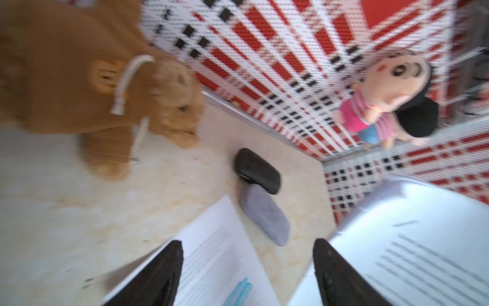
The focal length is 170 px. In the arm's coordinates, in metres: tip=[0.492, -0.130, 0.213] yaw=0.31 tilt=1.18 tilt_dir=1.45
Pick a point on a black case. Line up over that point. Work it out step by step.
Black case: at (253, 169)
Where the gripper would land: (134, 254)
Offset right in the picture ≈ 0.183 m
Offset up in the picture ≈ 0.158 m
Picture right, in the arm's axes = (cos(yaw), sin(yaw)) = (cos(0.31), sin(0.31)) = (0.952, 0.305)
Picture up, in the arm's axes = (-sin(yaw), cos(yaw)) = (-0.305, 0.952)
Move = offset right * picture right + offset up * picture up = 0.183 * (0.952, 0.305) + 0.158 * (-0.305, 0.952) = (0.126, 0.206) m
Target = tip + move = (0.492, -0.130) + (0.126, 0.206) = (0.618, 0.076) m
Length of the move = sqrt(0.126^2 + 0.206^2) = 0.241 m
Lined up before the move (within 0.02 m)? 0.241 >= 0.02, so no
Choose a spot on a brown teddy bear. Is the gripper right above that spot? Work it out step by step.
Brown teddy bear: at (85, 80)
Where the gripper would land: (134, 254)
Offset right in the picture ≈ -0.108 m
Offset up in the picture ≈ 0.137 m
Picture right, in the arm's axes = (cos(yaw), sin(yaw)) = (cos(0.31), sin(0.31)) = (0.952, 0.305)
Picture up, in the arm's axes = (-sin(yaw), cos(yaw)) = (-0.305, 0.952)
Move = offset right * picture right + offset up * picture up = -0.108 * (0.952, 0.305) + 0.137 * (-0.305, 0.952) = (-0.145, 0.097) m
Target = tip + move = (0.492, -0.130) + (-0.145, 0.097) = (0.347, -0.033) m
Length of the move = sqrt((-0.145)^2 + 0.097^2) = 0.174 m
Lined up (within 0.02 m)? 0.174 >= 0.02, so no
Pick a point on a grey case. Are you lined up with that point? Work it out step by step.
Grey case: at (258, 205)
Where the gripper would land: (134, 254)
Offset right in the picture ≈ 0.198 m
Offset up in the picture ≈ 0.086 m
Picture right, in the arm's axes = (cos(yaw), sin(yaw)) = (cos(0.31), sin(0.31)) = (0.952, 0.305)
Picture up, in the arm's axes = (-sin(yaw), cos(yaw)) = (-0.305, 0.952)
Move = offset right * picture right + offset up * picture up = 0.198 * (0.952, 0.305) + 0.086 * (-0.305, 0.952) = (0.162, 0.142) m
Target = tip + move = (0.492, -0.130) + (0.162, 0.142) = (0.654, 0.012) m
Length of the move = sqrt(0.162^2 + 0.142^2) = 0.215 m
Lined up (within 0.02 m)? 0.215 >= 0.02, so no
